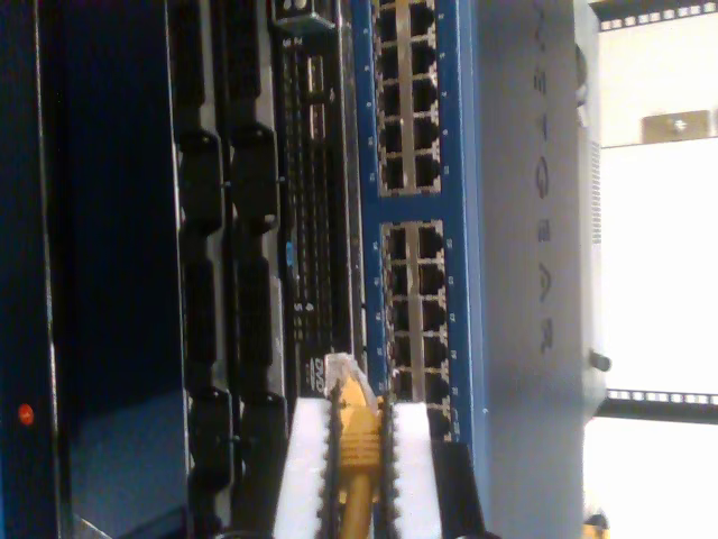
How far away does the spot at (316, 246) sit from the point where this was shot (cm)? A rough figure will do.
That's 27 centimeters.
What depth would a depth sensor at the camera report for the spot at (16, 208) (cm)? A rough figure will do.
Depth: 33 centimeters.
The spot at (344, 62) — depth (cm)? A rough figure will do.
Estimated at 26 centimeters.
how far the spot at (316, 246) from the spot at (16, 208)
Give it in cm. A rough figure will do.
The distance is about 16 centimeters.
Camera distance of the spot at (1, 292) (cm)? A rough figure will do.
I'd say 33 centimeters.
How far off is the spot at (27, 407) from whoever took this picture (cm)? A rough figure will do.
Its depth is about 34 centimeters.
